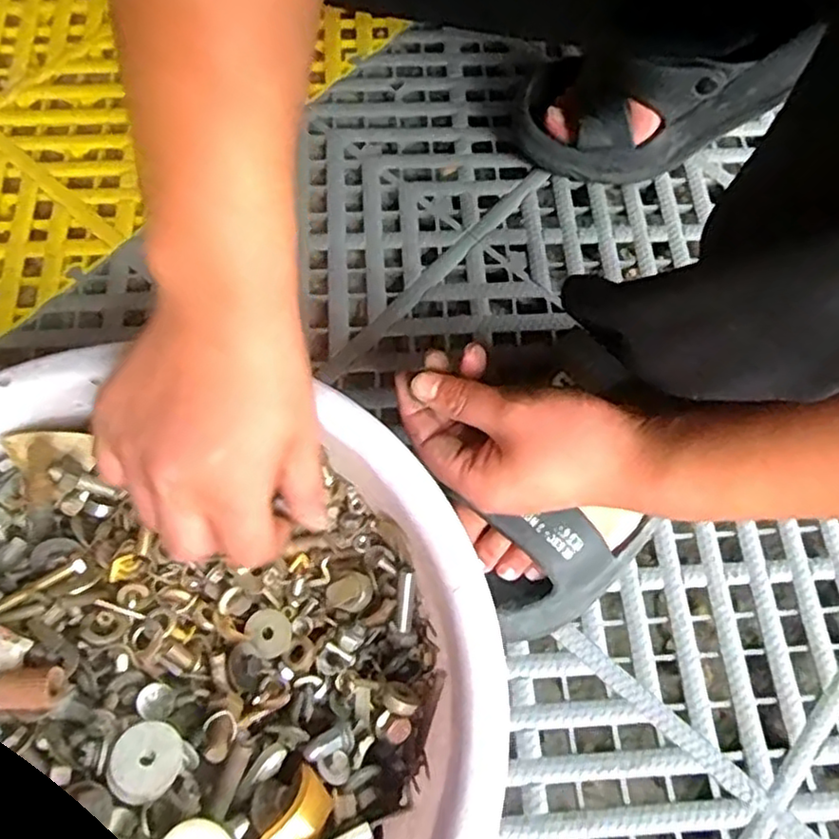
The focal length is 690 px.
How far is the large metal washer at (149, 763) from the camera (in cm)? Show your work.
Endpoints: (145, 720), (144, 804)
Actual size ≈ 3.6 cm
Size in pixels = √((145 − 144)² + (804 − 720)²) = 84 px
Depth = focal length × actual size ÷ size in pixels = 690 × 3.6 ÷ 84 = 29.6 cm
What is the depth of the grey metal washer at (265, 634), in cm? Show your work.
Endpoints: (268, 608), (268, 659)
Actual size ≈ 2.7 cm
Size in pixels = 659 − 608 = 51 px
Depth = focal length × actual size ÷ size in pixels = 690 × 2.7 ÷ 51 = 36.5 cm
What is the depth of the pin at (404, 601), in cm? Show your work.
Endpoints: (406, 569), (403, 633)
Actual size ≈ 3.5 cm
Size in pixels = √((406 − 403)² + (633 − 569)²) = 64 px
Depth = focal length × actual size ÷ size in pixels = 690 × 3.5 ÷ 64 = 37.7 cm
